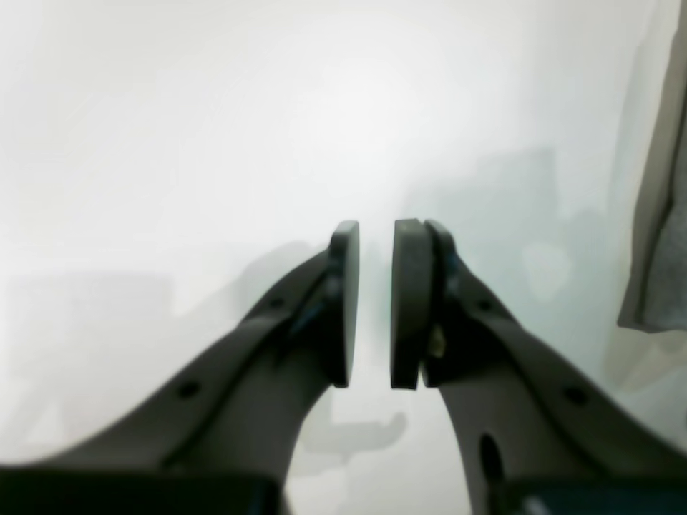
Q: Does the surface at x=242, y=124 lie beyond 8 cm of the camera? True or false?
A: True
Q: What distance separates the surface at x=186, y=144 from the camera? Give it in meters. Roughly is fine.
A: Roughly 0.15 m from the viewpoint.
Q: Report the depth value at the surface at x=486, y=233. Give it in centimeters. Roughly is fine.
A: It's about 18 cm away.
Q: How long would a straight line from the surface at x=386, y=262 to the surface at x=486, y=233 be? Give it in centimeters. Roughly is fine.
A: Best guess: 5 cm.
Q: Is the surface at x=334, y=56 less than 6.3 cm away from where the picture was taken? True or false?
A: False
